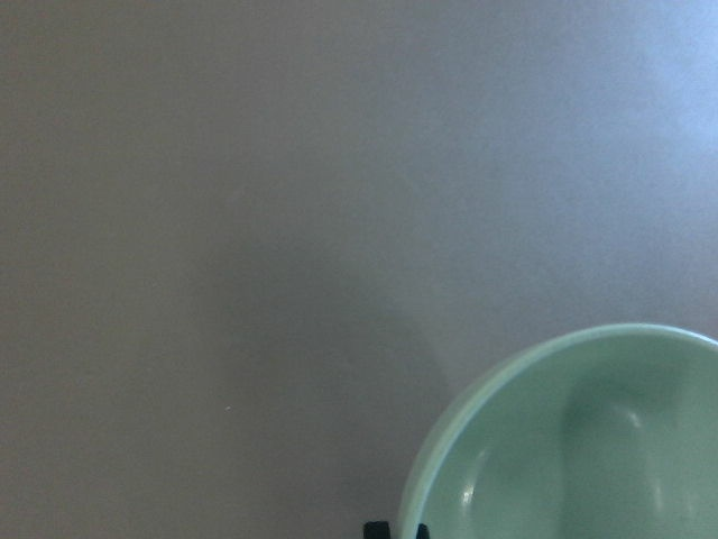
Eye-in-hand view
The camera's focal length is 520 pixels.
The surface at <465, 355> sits 24.3 cm from the camera.
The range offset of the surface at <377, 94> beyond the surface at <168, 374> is 4.5 cm.
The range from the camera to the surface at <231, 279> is 21.0 cm.
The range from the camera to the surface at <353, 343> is 22.5 cm.
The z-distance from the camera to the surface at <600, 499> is 20.4 cm.
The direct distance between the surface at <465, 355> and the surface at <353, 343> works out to 5.5 cm.
